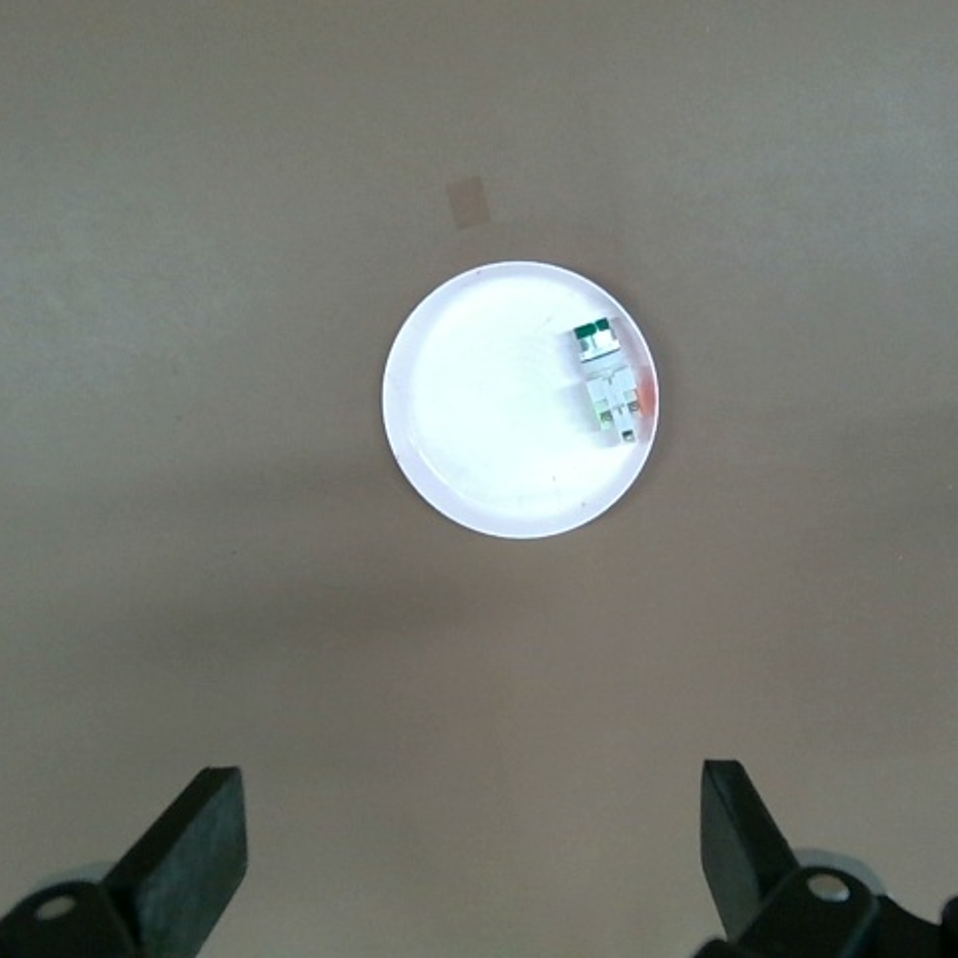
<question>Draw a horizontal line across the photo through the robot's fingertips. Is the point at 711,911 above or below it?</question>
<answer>below</answer>
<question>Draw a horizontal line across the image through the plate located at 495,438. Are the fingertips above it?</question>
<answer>no</answer>
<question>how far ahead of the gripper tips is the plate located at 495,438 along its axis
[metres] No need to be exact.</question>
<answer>0.38 metres</answer>
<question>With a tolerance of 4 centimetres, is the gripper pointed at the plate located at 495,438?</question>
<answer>no</answer>
